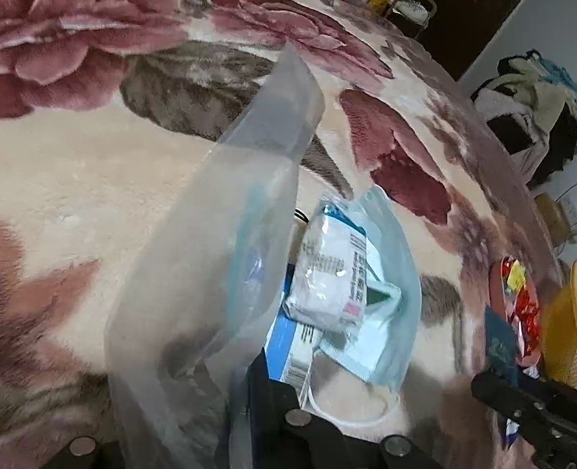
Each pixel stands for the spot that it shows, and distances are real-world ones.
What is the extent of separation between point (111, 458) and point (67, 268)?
16.5cm

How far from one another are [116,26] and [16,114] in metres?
0.261

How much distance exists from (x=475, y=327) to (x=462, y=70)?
2631 millimetres

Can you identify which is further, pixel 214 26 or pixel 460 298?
pixel 214 26

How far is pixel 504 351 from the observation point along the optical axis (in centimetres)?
14.4

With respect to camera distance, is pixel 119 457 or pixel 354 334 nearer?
pixel 119 457

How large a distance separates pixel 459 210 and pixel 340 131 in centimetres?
18.9

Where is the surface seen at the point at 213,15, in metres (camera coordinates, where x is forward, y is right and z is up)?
(0.497, -0.123, 0.429)

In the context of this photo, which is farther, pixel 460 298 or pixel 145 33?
pixel 145 33

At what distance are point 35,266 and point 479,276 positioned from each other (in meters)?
0.423

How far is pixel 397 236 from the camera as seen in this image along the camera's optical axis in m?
0.246

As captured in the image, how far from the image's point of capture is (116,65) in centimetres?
33.2

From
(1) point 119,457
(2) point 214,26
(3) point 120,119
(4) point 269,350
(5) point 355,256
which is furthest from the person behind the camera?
(2) point 214,26

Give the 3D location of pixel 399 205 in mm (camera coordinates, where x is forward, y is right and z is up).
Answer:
(340, 124, 34)

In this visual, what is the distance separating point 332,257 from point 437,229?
19.1cm

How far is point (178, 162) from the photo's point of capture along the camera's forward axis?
0.242 m

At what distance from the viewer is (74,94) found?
289mm

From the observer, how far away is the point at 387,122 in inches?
17.51

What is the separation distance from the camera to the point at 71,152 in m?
0.221

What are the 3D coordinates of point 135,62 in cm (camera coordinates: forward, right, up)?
(34.2, -18.9, 23.6)

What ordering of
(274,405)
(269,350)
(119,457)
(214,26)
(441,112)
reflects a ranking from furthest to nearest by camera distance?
(441,112) → (214,26) → (269,350) → (274,405) → (119,457)

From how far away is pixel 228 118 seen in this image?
0.329 m

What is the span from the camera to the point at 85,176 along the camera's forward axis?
20.6 cm
